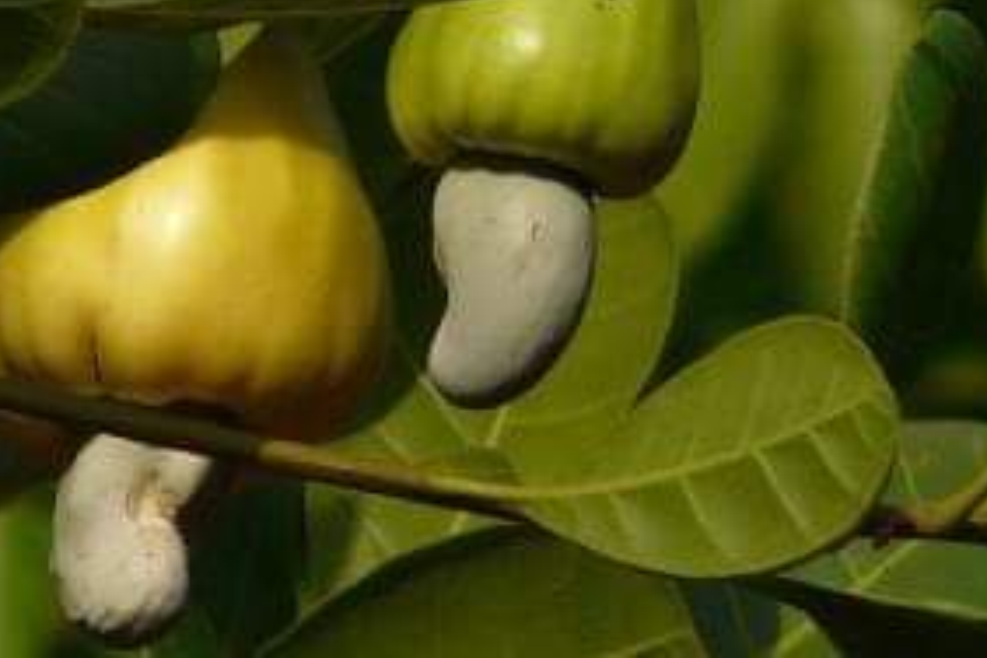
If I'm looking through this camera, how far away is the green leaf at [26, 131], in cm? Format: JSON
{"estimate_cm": 95.1}
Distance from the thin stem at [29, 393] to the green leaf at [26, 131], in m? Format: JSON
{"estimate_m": 0.052}
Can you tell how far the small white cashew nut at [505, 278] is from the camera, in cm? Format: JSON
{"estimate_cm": 93.7}
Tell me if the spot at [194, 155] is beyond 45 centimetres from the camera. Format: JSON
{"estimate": true}
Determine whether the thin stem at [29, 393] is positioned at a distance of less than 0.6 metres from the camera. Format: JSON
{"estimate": false}
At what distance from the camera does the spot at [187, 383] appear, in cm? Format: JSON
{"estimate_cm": 94.5}
